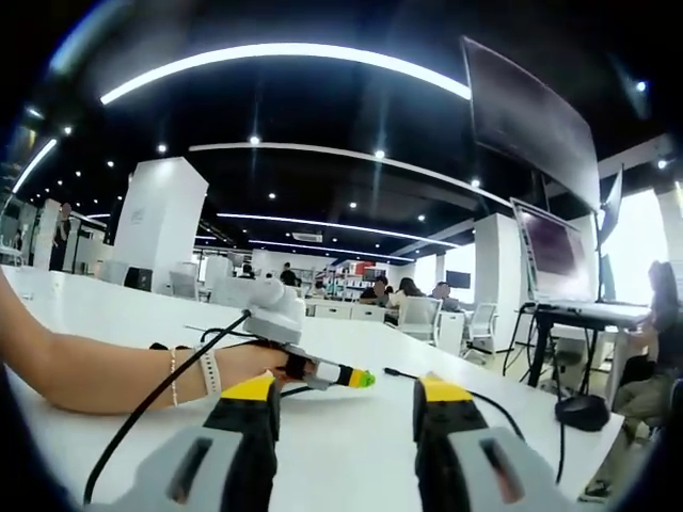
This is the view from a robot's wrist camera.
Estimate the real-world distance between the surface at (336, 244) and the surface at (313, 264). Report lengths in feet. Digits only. 2.5
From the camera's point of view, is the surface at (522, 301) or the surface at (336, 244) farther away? surface at (336, 244)
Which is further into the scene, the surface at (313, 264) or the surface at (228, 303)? surface at (313, 264)
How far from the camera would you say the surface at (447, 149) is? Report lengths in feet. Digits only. 8.3
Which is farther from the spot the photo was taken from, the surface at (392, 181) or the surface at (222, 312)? surface at (392, 181)
